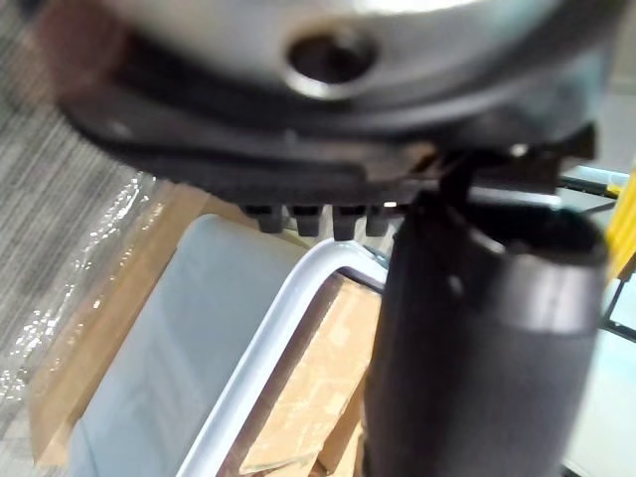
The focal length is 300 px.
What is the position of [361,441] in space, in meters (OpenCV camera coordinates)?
(0.008, 0.049, 0.079)

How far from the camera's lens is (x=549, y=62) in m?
0.042

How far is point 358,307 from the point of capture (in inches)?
14.05

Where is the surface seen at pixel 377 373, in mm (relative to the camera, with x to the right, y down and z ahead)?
(11, 27, 69)

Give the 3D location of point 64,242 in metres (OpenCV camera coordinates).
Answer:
(-0.578, -0.032, 0.648)

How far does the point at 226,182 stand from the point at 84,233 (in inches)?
31.49

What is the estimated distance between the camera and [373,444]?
0.069 m

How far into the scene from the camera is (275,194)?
2.72 inches

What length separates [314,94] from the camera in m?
0.045

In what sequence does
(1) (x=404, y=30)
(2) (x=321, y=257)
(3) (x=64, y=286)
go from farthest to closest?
(3) (x=64, y=286)
(2) (x=321, y=257)
(1) (x=404, y=30)

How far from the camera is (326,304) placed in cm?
31.1

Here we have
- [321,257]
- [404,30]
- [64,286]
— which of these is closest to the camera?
[404,30]

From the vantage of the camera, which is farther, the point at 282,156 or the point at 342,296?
the point at 342,296

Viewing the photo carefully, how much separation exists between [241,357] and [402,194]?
0.898 feet

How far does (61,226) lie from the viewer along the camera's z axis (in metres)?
0.630

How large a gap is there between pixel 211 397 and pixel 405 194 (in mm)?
317

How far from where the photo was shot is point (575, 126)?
0.169ft

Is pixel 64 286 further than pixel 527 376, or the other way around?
pixel 64 286

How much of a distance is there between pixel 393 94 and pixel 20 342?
38.54 inches

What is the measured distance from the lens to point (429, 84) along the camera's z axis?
0.142 feet

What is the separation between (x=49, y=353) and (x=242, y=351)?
748mm

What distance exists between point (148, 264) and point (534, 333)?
2.184 feet
